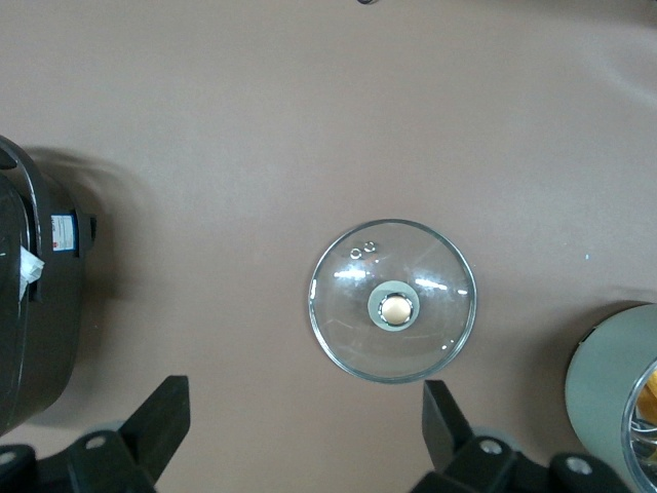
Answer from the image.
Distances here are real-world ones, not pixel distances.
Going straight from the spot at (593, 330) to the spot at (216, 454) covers 22.9 inches.
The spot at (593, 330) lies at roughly 22.1 inches from the camera.
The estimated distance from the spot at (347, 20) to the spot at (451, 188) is 11.1 inches.
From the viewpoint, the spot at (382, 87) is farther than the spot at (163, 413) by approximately 17.2 inches.
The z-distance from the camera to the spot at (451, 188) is 22.4 inches.
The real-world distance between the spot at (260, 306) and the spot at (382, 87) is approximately 14.2 inches.
